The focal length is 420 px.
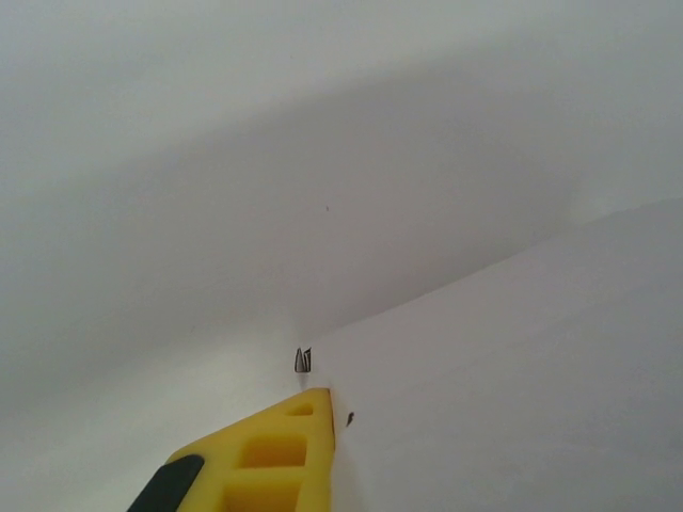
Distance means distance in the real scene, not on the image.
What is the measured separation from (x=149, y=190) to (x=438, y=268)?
6.42 inches

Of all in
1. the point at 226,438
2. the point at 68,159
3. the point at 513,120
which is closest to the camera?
the point at 226,438

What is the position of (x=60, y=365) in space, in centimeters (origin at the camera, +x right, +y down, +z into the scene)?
(-13.6, 5.4, 20.3)

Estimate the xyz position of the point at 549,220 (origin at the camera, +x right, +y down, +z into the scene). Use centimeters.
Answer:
(12.3, -2.1, 24.3)

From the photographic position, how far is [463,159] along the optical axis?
0.25m

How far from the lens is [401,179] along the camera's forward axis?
9.48 inches

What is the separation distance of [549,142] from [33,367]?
0.31 meters

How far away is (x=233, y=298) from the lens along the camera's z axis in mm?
218

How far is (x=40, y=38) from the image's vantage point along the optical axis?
0.787ft

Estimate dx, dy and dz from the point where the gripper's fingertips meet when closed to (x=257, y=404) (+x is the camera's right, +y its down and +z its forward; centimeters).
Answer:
(-4.2, 3.9, 11.4)

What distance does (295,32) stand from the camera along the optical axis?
0.26 m

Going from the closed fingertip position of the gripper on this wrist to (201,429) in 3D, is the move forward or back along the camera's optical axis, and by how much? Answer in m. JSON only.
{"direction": "forward", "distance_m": 0.110}

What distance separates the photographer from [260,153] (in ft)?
0.78

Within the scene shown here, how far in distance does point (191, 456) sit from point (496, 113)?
0.838 feet

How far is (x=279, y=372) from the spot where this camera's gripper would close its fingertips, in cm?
12.5

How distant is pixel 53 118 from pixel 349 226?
17.5 cm

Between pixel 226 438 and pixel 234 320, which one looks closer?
pixel 226 438

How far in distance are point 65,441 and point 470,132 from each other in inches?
10.62

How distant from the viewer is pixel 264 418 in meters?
0.08

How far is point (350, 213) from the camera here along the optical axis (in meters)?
0.23

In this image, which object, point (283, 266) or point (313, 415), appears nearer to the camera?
point (313, 415)

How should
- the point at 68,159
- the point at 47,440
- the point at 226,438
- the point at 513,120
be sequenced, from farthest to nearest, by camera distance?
1. the point at 513,120
2. the point at 68,159
3. the point at 47,440
4. the point at 226,438

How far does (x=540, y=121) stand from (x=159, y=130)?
22.8 cm

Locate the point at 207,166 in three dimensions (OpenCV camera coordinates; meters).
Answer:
(-0.072, -0.050, 0.232)

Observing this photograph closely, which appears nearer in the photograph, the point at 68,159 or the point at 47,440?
the point at 47,440

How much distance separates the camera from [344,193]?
236 millimetres

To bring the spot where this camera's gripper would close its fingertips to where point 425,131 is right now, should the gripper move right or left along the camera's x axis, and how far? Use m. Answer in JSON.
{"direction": "right", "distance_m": 0.050}
